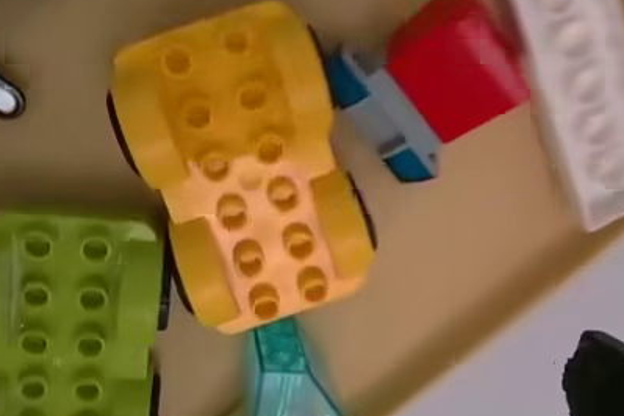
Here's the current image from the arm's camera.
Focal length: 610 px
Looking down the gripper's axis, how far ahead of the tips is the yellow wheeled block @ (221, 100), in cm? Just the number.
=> 9
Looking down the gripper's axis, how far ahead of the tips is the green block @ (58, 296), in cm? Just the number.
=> 7
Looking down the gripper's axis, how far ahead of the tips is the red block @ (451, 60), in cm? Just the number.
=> 10
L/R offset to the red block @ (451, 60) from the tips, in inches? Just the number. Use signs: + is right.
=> 2
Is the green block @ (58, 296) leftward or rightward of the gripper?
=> left
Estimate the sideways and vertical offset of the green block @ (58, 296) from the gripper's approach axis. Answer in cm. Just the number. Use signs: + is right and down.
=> [-6, 5]
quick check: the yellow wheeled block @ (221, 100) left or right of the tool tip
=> left
